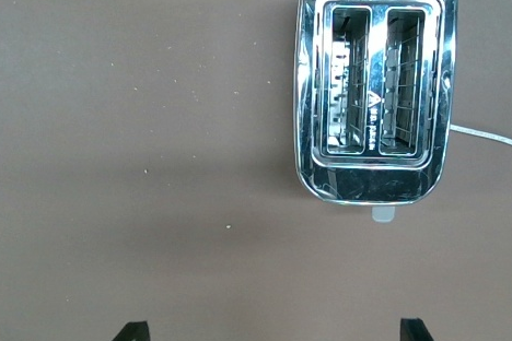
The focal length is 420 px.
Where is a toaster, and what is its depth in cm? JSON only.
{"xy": [377, 74], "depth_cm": 40.8}
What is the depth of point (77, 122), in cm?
60.3
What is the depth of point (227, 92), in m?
0.591
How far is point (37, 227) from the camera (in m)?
0.632
